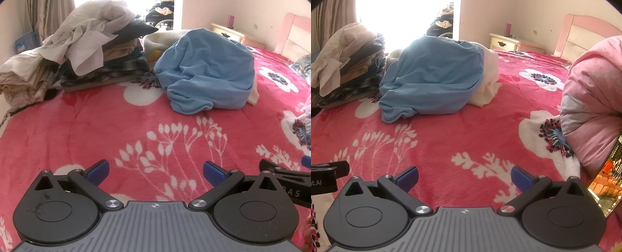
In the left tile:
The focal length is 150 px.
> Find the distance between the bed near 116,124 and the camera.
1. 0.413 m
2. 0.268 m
2
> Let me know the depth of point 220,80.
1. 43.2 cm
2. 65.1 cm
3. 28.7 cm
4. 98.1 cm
3
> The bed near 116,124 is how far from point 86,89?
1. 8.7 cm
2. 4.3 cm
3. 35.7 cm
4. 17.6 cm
4
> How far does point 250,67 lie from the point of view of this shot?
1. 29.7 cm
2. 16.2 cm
1
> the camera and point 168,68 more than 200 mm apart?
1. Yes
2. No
1
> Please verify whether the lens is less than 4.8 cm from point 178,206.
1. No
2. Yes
1
